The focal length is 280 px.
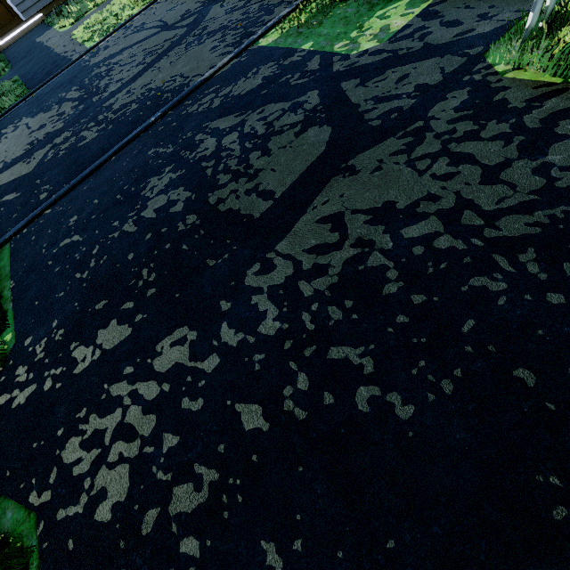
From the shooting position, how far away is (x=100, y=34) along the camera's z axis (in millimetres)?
9328

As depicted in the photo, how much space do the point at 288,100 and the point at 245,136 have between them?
759 mm

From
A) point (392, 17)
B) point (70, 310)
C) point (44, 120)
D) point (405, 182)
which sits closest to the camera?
point (405, 182)

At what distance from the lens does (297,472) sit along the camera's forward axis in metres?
1.66

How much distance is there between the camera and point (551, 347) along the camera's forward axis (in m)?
1.54

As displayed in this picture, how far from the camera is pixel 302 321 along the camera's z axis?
2137mm

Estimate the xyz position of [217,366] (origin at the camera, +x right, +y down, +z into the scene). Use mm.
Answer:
(-519, 629, 2199)

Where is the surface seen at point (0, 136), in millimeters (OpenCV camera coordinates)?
(-7574, -3947, 7586)

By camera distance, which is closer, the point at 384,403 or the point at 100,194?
the point at 384,403

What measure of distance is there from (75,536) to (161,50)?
344 inches

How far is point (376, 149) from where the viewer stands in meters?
2.79

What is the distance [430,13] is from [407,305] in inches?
159

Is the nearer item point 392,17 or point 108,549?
point 108,549

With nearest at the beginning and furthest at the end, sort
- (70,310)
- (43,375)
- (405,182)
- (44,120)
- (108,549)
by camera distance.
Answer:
(108,549) → (405,182) → (43,375) → (70,310) → (44,120)

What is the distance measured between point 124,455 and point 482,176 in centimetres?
343

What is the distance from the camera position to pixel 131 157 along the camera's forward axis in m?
4.58

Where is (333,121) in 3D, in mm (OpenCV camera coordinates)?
(545, -1833, 3197)

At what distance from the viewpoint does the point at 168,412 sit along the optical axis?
215 centimetres

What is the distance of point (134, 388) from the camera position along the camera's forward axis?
2.37 m

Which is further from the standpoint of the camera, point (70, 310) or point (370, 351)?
point (70, 310)

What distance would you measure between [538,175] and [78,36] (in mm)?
14361

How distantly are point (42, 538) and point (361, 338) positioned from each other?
264 cm

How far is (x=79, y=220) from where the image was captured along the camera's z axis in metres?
4.08
